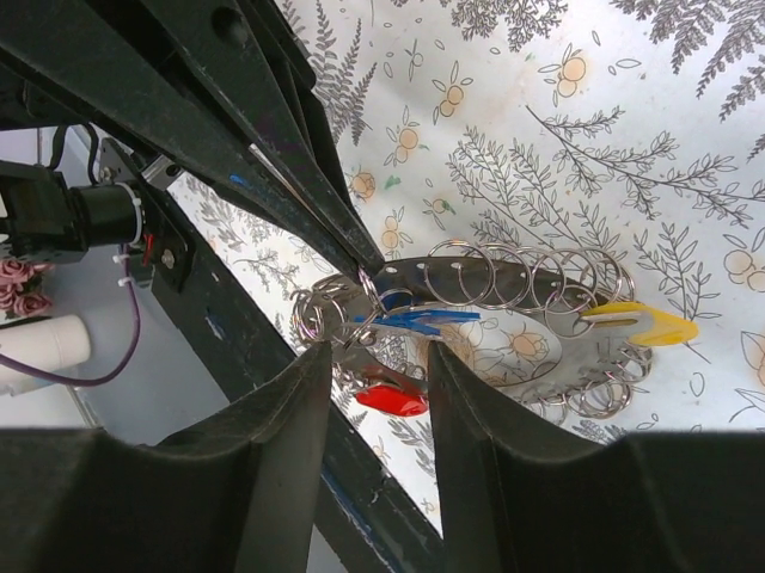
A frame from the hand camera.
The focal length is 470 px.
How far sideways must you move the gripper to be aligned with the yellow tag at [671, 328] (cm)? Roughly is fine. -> 10 centimetres to the right
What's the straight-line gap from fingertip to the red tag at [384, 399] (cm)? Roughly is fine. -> 11 centimetres
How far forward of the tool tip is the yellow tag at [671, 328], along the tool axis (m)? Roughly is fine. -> 0.01 metres
